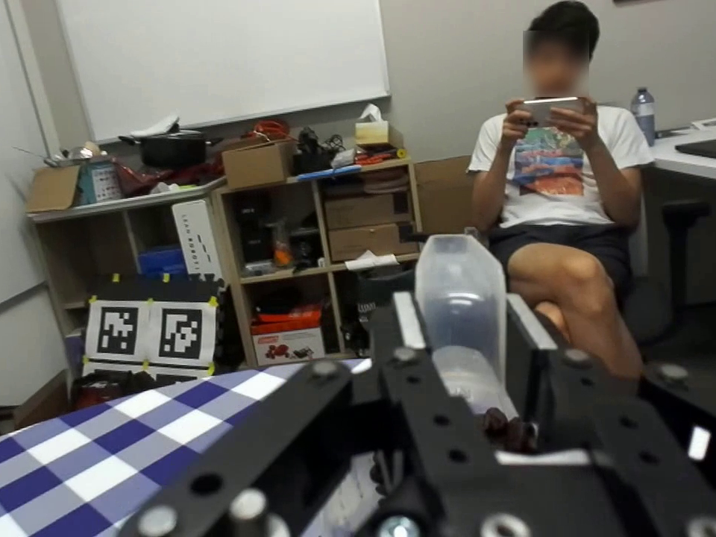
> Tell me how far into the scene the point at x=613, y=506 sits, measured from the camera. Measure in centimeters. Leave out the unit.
8.6
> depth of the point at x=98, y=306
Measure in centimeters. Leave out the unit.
206.4
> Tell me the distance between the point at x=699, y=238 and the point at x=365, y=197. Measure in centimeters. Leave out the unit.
142.6
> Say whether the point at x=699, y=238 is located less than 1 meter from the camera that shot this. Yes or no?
no
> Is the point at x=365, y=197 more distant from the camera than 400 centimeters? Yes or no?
no
